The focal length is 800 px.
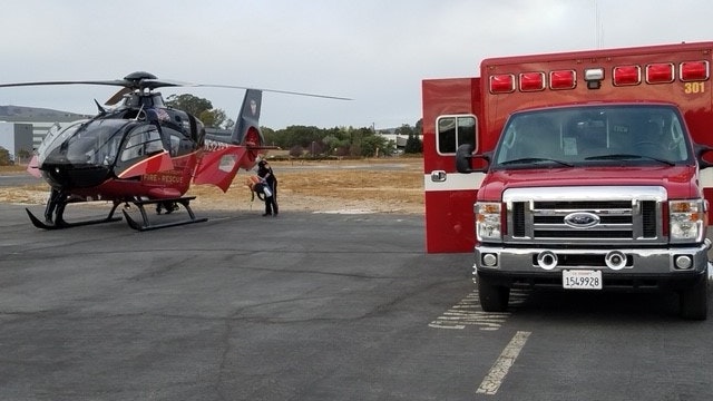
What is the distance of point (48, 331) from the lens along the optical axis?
7660 millimetres

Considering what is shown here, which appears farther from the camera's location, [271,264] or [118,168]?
[118,168]

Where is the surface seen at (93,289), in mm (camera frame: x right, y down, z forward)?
(-3389, 1139, 10273)

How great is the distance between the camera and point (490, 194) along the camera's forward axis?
7422 mm

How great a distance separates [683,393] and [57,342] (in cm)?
519

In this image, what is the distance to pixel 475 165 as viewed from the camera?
9695 mm

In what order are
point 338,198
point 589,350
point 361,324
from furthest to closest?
point 338,198 > point 361,324 > point 589,350

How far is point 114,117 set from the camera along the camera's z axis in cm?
1922

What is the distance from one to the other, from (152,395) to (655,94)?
20.3 feet

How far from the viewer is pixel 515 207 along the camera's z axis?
7277 mm

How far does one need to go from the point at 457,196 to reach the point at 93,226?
41.6 feet

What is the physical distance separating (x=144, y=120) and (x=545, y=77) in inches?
495

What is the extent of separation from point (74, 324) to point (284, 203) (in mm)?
20588

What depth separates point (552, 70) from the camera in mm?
8977

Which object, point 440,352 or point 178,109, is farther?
point 178,109

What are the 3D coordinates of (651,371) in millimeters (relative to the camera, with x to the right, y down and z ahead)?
(2127, 1235, 5766)

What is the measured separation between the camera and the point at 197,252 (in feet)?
45.9

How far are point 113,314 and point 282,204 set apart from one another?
64.5 ft

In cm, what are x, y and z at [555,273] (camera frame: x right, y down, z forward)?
(177, 65, 712)

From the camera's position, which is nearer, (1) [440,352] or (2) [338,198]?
(1) [440,352]

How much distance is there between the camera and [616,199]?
6.93m

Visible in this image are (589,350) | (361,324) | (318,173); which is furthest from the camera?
(318,173)

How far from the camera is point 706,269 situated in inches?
280
